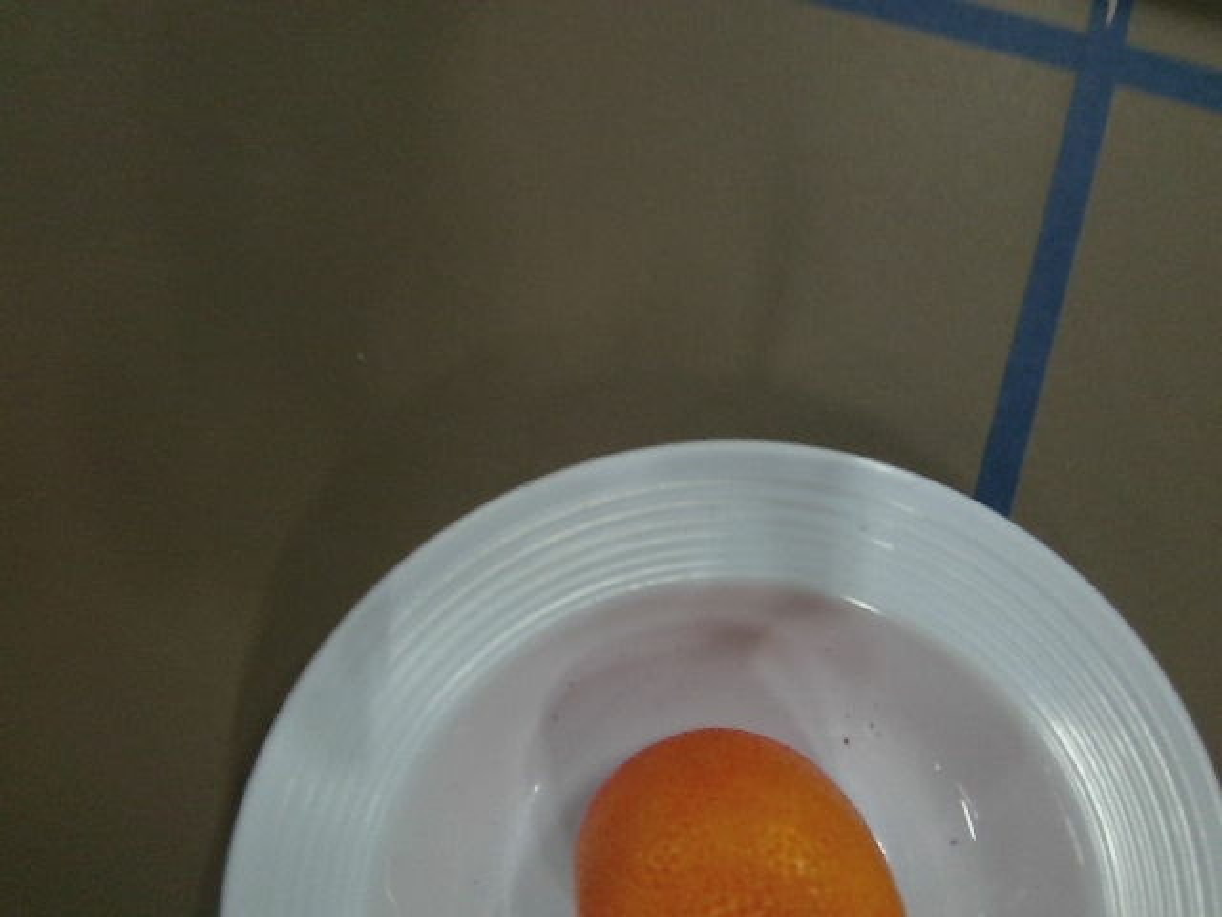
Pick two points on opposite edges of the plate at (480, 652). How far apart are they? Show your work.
Actual size ~ 18.2 cm
Opposite edges: (302, 679), (1165, 679)
Size in pixels = 1165 - 302 = 863 px
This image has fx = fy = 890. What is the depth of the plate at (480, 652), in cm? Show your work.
Depth = focal length * actual size / size in pixels = 890 * 18.2 / 863 = 18.8 cm
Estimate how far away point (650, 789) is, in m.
0.18
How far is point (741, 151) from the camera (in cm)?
22.1
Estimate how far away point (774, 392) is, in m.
0.22
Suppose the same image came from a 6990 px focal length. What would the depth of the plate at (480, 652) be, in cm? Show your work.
Depth = focal length * actual size / size in pixels = 6990 * 18.2 / 863 = 147.4 cm
